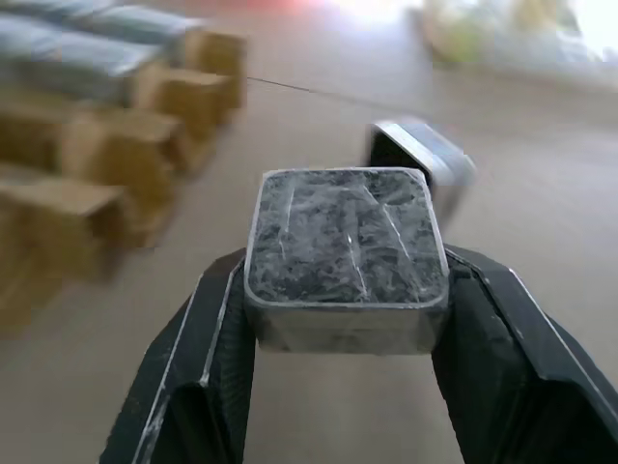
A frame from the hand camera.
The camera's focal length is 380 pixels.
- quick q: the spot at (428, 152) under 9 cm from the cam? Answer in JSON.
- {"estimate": false}
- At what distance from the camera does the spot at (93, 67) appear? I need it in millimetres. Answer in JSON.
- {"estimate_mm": 150}
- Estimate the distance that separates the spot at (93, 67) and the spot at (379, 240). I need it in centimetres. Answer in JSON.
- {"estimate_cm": 14.0}
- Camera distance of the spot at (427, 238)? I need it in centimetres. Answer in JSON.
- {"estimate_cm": 7.9}
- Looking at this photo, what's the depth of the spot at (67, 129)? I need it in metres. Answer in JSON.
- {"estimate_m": 0.141}
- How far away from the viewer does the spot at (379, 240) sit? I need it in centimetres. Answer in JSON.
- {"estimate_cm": 7.9}
